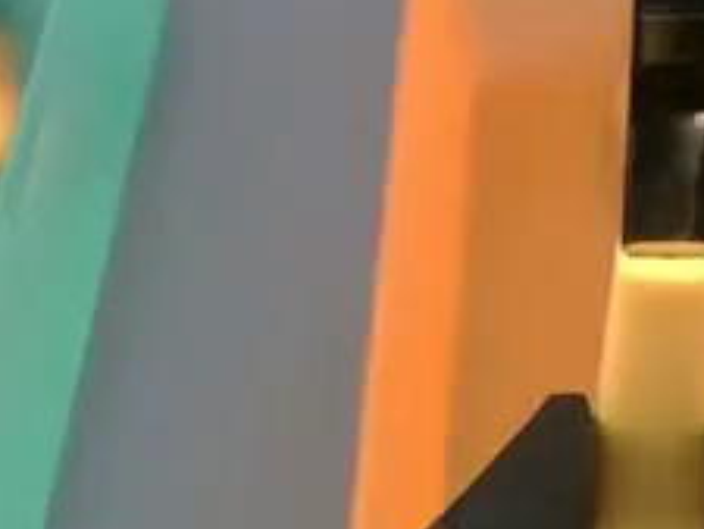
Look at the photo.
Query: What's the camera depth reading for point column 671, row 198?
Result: 8.3 cm
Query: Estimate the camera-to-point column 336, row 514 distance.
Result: 28.3 cm
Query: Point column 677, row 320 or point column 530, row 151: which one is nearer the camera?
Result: point column 677, row 320
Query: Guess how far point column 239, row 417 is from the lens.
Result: 30.1 cm
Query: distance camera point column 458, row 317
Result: 29.3 cm
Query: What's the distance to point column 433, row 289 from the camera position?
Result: 29.3 cm
